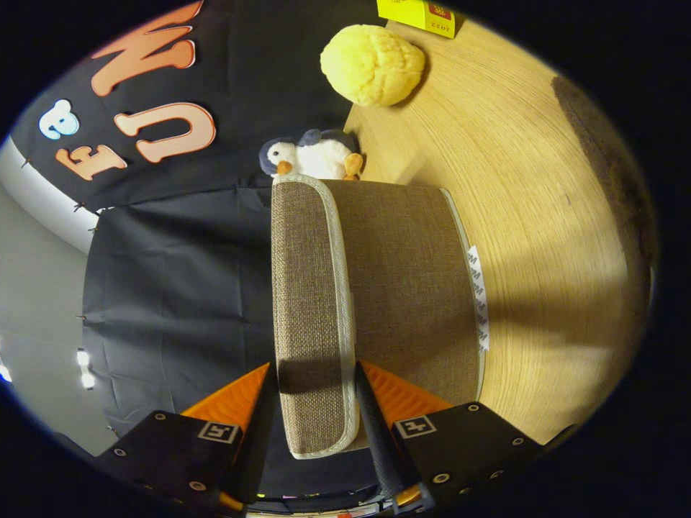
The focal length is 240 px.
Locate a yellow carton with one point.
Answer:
(417, 13)

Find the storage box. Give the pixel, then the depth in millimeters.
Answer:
(407, 288), 179 millimeters

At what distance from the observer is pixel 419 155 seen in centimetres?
27.1

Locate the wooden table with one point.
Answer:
(537, 216)

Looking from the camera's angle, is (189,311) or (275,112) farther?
(189,311)

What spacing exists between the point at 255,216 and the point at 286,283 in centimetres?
89.1

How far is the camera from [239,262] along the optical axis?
87.9 centimetres

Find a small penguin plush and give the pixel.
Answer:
(314, 157)

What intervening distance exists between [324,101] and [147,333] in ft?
3.912

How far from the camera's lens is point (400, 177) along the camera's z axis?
32.6 cm

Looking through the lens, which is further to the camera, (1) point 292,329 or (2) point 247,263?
(2) point 247,263

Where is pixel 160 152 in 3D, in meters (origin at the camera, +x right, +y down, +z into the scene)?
(-0.647, -0.465, 0.575)

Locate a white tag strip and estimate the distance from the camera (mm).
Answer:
(479, 298), 192 mm

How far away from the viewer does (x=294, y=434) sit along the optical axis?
0.109m

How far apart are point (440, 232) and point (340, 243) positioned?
106 millimetres

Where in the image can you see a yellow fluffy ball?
[373, 65]

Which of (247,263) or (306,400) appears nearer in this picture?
(306,400)

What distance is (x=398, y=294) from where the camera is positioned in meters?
0.175

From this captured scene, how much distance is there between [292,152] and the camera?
0.428 m

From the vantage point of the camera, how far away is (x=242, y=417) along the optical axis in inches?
2.66

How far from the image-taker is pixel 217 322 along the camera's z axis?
0.784 metres

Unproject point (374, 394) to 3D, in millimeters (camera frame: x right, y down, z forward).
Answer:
(16, 74, 96)

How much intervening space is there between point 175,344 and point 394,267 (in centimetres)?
96.9
